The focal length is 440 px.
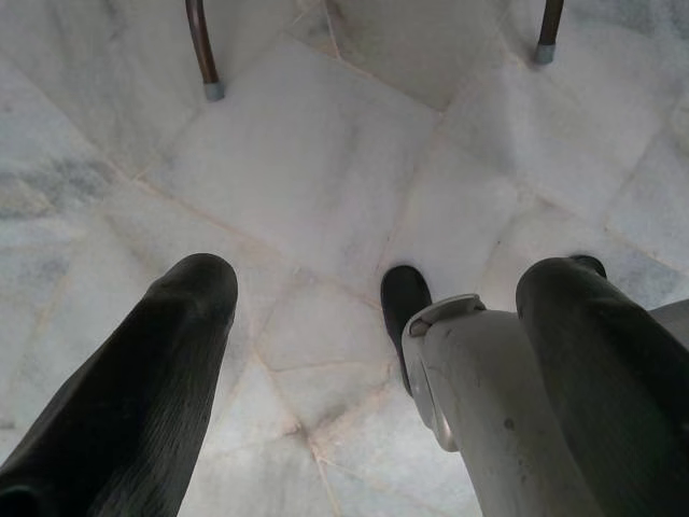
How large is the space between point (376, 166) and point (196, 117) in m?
0.26

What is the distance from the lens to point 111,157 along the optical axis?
61.2 centimetres

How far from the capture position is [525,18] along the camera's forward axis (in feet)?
1.92

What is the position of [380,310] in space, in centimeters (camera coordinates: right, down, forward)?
(4.4, 7.4, 60.8)

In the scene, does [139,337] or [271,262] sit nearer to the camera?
[139,337]

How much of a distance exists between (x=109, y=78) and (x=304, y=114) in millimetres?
285

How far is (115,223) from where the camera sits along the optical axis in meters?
0.62

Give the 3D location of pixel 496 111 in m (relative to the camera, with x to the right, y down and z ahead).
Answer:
(0.202, -0.201, 0.590)

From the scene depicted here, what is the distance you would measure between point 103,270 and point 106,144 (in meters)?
0.18

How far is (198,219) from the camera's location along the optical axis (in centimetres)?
61.1

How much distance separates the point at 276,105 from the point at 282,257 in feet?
0.70

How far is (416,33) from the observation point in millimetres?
590

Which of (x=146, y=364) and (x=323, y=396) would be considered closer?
(x=146, y=364)

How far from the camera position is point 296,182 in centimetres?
60.4

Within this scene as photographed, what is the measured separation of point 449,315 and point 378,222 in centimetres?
32.5

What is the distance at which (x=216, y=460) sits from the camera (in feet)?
2.04

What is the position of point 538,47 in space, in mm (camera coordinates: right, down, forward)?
(250, -278, 566)

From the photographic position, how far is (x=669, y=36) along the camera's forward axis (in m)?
0.58

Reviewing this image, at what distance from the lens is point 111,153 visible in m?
0.61

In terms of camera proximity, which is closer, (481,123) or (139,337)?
(139,337)

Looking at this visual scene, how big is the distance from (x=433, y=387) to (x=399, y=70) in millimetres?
485
